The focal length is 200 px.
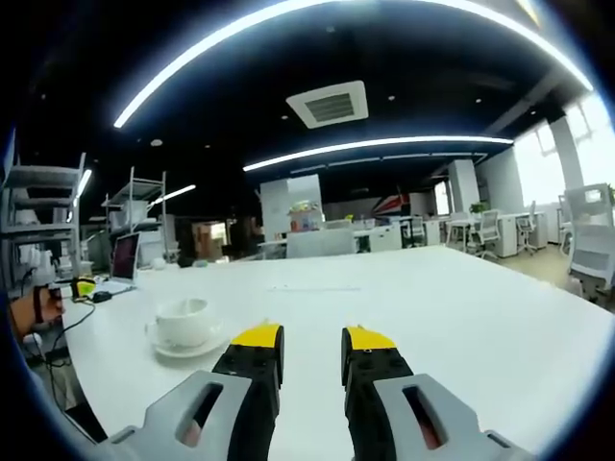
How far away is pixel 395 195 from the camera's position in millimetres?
4920

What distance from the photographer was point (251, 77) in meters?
1.677

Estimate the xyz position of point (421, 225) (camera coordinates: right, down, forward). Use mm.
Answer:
(2895, -185, 4851)

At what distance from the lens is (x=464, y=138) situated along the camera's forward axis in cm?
308.7

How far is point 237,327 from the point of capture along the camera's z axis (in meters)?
0.344

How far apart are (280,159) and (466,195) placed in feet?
16.311

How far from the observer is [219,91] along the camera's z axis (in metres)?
1.791

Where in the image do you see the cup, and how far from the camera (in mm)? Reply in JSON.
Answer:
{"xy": [183, 320], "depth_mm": 219}

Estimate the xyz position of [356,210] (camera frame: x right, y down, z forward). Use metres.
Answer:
(1.109, -0.542, 5.063)

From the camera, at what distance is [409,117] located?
2.671m

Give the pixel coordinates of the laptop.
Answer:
(125,261)

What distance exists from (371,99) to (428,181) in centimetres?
351.6

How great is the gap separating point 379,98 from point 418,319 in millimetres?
2861

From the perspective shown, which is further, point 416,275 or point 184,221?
point 184,221

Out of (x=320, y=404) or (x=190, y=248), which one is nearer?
(x=320, y=404)

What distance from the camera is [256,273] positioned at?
2.837 feet

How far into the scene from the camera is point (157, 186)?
7.333 ft

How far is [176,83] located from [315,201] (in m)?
3.425

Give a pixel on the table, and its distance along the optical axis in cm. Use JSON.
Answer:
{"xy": [432, 317], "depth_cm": 28.0}

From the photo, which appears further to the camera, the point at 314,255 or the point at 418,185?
the point at 418,185
